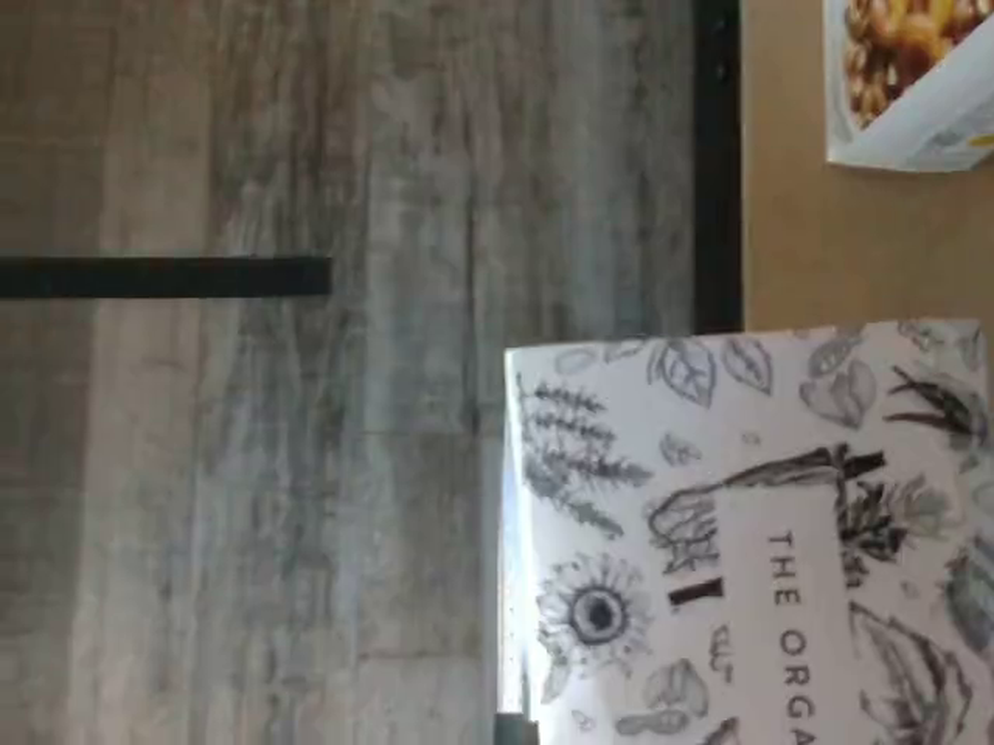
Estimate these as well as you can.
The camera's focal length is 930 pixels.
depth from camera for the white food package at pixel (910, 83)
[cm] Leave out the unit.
30
